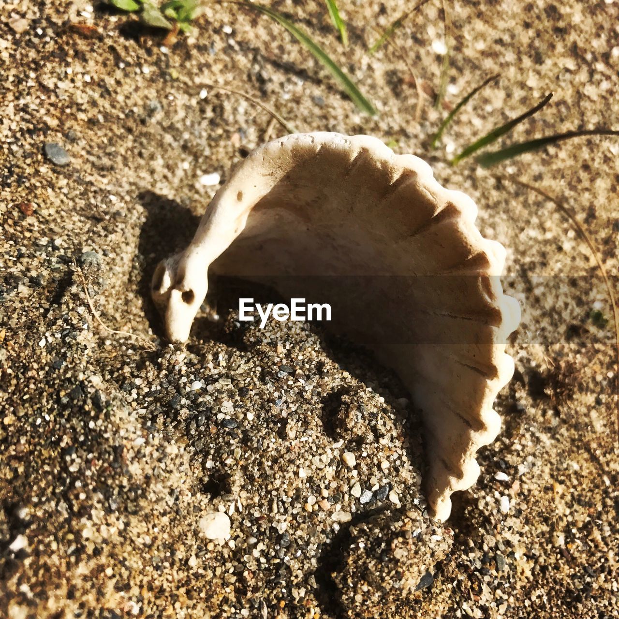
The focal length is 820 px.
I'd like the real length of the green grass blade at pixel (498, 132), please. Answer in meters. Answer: approx. 0.024 meters
